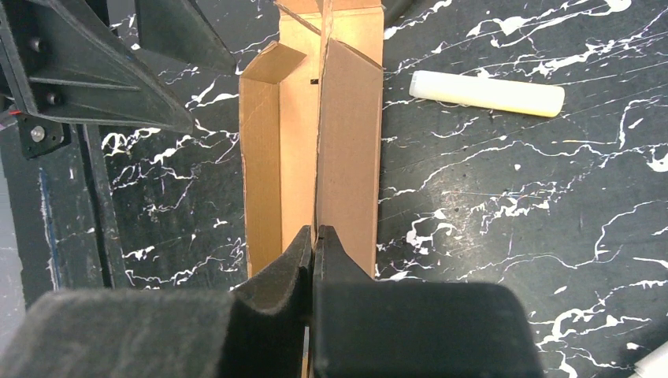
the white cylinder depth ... 27.7 cm.
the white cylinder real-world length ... 11.9 cm.
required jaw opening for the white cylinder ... 2.3 cm.
